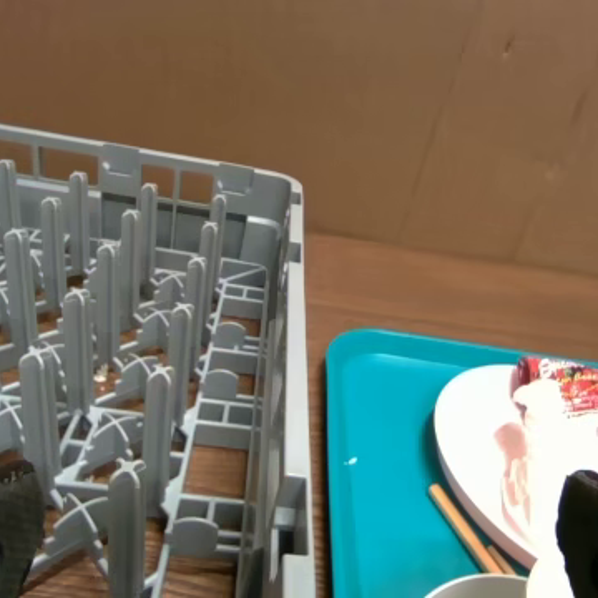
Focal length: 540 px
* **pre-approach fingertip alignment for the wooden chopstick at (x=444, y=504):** 8 cm to the right and 16 cm down
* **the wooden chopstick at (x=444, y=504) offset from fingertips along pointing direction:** 15 cm
